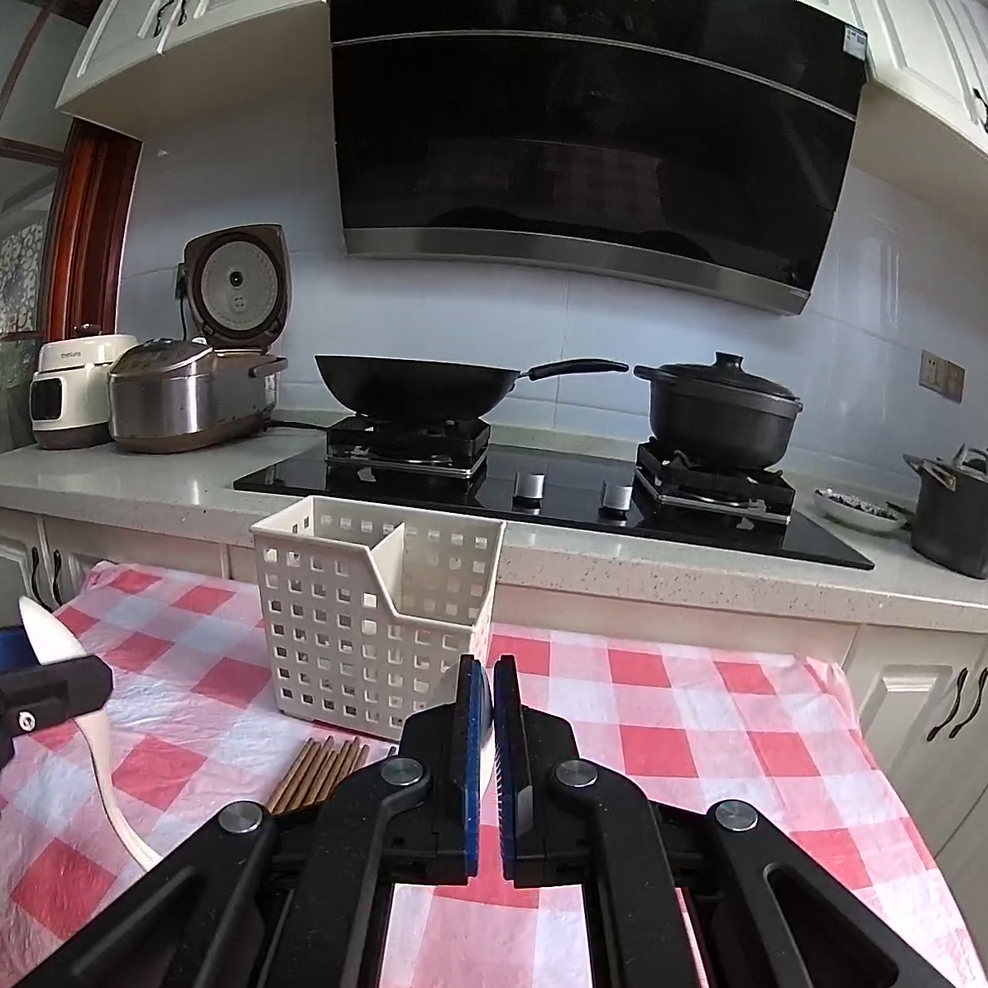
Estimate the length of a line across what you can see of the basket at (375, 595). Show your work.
Actual size ≈ 16.1 cm
Edges: (351, 728), (381, 505)
Size in pixels = √((381 - 351)² + (728 - 505)²) = 225 px
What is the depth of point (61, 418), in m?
0.721
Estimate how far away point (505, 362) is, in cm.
98.6
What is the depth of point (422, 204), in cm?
77.1
